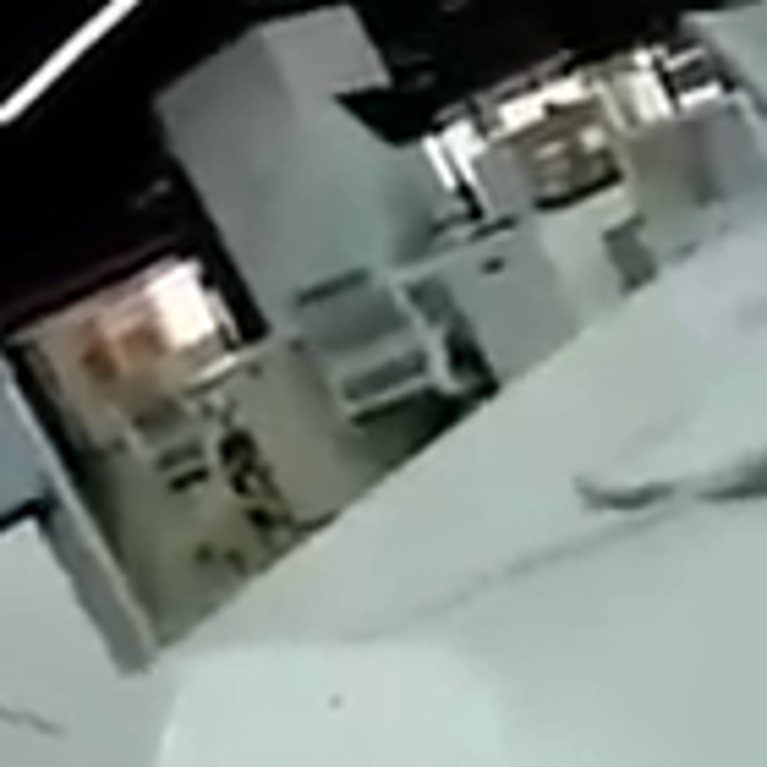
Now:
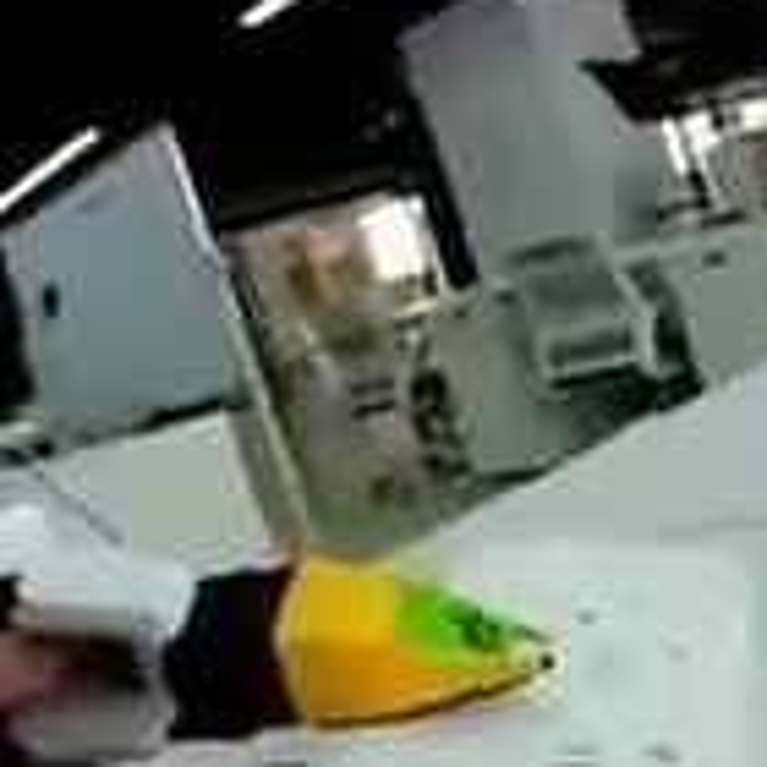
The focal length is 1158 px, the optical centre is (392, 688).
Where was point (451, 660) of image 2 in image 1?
moved
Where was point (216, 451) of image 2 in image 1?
[32, 557]
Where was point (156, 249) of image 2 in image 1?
out of view
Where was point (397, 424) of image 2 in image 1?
[213, 489]
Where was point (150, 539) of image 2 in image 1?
out of view
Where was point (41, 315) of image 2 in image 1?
out of view
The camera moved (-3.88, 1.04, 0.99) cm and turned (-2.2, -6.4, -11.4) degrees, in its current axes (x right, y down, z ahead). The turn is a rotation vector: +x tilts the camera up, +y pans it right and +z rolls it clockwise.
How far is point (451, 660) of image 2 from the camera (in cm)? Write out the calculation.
Match in image 1: it moved, so can't triangulate
Depth by eye ≈ 21.2 cm
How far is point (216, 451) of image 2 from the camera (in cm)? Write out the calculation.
Match in image 1: (32, 557)
Lens distortion: too large to triangulate
Depth by eye ≈ 208.6 cm
